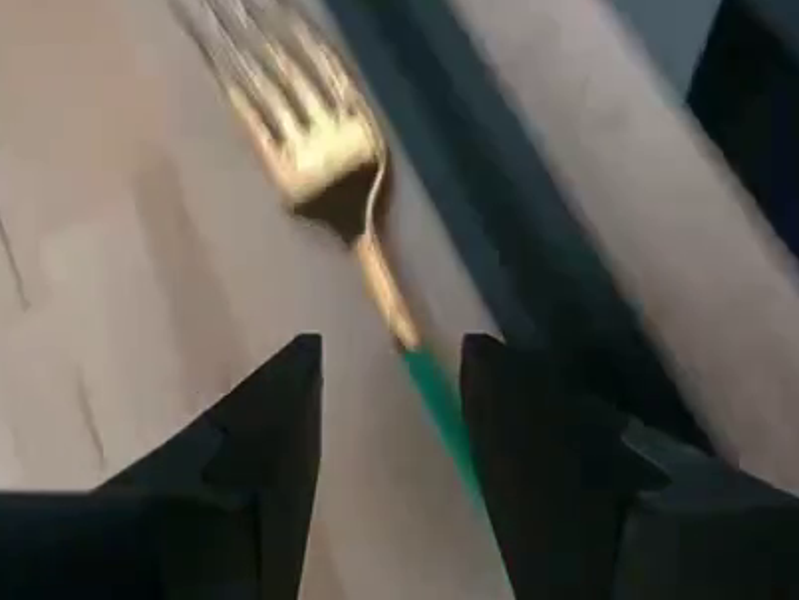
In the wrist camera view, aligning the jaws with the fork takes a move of 2.1 cm left and 4.2 cm up.
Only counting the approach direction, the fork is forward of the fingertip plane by 5.1 cm.
